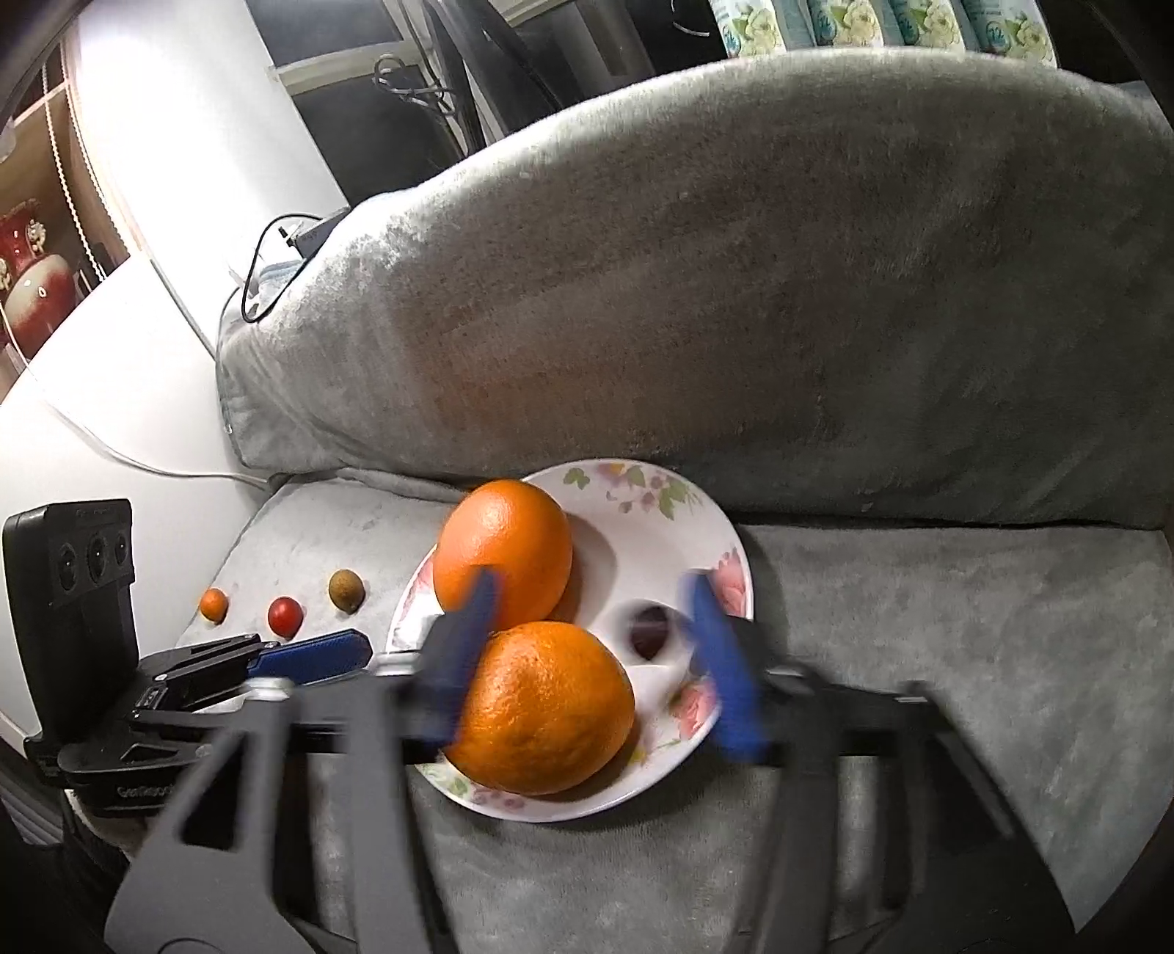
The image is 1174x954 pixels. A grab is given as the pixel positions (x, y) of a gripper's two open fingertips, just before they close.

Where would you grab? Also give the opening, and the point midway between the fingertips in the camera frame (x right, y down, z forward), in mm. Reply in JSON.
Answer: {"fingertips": [[329, 627], [378, 564]], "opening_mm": 61, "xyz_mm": [-169, 94, 281]}

